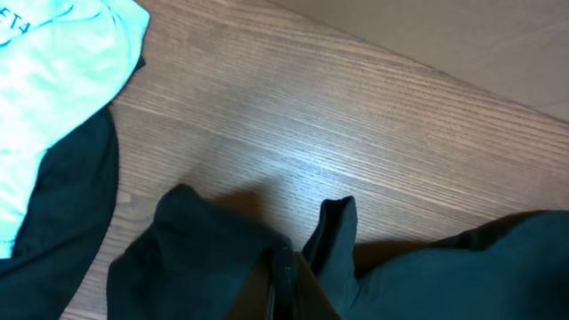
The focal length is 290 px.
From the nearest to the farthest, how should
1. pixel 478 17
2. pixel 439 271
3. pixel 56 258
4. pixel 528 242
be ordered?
pixel 478 17
pixel 56 258
pixel 439 271
pixel 528 242

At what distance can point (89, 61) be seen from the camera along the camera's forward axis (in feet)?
0.926

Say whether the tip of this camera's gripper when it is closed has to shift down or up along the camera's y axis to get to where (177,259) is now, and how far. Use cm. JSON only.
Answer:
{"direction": "down", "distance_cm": 6.4}

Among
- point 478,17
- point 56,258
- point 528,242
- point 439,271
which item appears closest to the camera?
point 478,17

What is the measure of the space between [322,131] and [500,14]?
0.619 feet

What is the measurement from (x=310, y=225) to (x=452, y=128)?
0.717 feet

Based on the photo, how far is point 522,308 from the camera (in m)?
0.343

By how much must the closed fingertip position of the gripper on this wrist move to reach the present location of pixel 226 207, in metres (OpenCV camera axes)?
(-0.063, 0.017, 0.215)

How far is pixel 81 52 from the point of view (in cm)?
28.1

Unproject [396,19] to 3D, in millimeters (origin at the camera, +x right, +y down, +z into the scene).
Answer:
(110, -141, 286)

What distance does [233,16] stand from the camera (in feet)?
1.070

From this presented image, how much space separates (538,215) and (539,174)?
0.179ft

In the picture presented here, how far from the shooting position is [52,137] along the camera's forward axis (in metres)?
0.271

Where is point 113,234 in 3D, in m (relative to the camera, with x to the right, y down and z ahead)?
(-0.178, 0.076, 0.295)

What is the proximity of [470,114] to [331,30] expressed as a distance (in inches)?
8.24

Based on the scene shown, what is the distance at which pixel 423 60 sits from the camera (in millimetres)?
348

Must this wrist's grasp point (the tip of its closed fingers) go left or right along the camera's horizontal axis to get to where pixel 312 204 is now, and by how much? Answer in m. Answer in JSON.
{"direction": "right", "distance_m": 0.031}

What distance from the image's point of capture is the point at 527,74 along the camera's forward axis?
1.008 feet

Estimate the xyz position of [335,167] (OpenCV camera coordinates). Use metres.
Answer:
(0.058, 0.008, 0.337)

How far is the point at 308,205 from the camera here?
0.330 meters

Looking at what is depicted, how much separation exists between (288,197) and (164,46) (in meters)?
0.215

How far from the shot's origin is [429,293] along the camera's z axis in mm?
327

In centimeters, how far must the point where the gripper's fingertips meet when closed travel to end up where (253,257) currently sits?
19.9

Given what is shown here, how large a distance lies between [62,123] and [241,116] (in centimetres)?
17.1

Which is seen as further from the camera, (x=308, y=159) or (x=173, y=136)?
(x=308, y=159)

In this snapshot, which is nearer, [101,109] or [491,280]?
[101,109]

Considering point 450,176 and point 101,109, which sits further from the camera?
point 450,176
